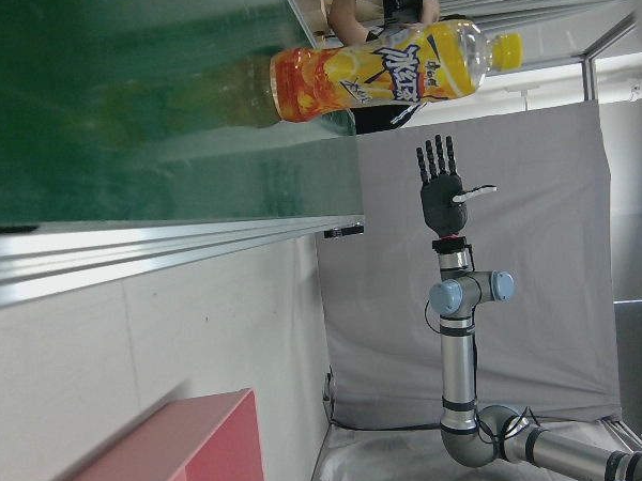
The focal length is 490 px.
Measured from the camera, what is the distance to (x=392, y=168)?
1.618 meters

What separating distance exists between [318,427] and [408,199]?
30.01 inches

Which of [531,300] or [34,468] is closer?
[34,468]

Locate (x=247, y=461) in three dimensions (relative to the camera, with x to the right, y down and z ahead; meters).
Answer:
(-0.090, 0.273, 0.607)

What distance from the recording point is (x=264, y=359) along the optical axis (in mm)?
1004

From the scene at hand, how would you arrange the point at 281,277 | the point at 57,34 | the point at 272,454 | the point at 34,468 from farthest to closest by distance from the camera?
the point at 281,277
the point at 272,454
the point at 34,468
the point at 57,34

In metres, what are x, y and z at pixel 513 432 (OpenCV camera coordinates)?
(0.469, 0.470, 1.201)

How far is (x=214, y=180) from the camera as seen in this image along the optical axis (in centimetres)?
28.8

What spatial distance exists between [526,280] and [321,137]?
1.098 m

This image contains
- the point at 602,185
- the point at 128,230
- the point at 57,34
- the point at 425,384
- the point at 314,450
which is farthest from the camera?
the point at 425,384

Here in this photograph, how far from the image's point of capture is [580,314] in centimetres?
156.8

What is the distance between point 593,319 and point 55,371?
5.207 ft

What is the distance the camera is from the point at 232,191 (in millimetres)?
319

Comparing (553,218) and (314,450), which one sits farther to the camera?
(553,218)

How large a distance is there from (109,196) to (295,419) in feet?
3.640

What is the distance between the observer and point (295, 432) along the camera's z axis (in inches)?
46.56

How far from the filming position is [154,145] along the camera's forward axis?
217 mm

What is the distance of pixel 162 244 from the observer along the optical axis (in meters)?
0.217

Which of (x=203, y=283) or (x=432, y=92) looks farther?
(x=203, y=283)

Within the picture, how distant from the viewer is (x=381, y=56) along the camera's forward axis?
43.4 cm

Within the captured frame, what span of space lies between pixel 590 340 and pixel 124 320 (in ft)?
4.951

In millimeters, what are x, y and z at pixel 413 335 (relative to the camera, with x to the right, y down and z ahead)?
(312, 319, 1661)

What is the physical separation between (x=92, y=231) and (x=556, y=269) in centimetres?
163.1
